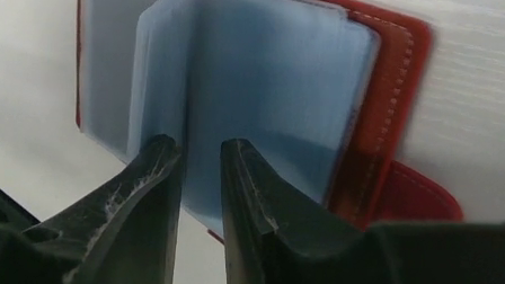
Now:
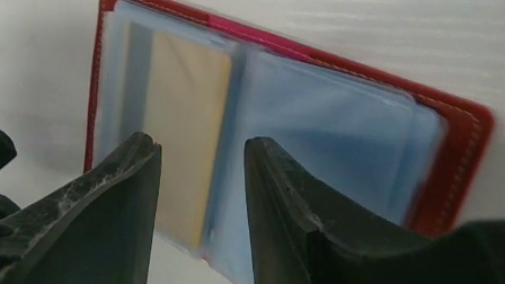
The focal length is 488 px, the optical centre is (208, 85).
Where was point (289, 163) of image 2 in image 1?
on the gripper
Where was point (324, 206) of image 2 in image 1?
on the gripper
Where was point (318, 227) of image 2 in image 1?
on the gripper
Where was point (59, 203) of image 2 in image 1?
on the gripper
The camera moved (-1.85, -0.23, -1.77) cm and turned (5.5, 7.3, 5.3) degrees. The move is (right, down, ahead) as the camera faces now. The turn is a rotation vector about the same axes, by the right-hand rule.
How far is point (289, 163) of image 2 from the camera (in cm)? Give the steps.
Same point in image 1: it moves with the camera, so can't triangulate
Depth: about 11.4 cm
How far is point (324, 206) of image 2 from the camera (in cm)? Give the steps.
Same point in image 1: it moves with the camera, so can't triangulate
Depth: about 8.7 cm
